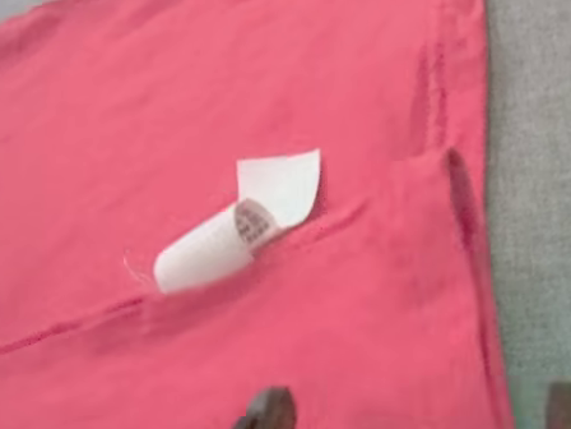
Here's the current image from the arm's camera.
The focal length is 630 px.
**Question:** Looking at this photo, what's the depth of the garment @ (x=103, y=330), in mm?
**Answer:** 176 millimeters

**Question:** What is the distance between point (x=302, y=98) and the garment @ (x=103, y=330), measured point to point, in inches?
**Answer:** 4 inches

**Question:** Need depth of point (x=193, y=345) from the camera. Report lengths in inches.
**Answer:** 6 inches

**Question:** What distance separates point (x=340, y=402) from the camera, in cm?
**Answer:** 13 centimeters

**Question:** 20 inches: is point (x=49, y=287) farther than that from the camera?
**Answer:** no

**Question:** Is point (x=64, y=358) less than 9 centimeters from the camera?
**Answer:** no

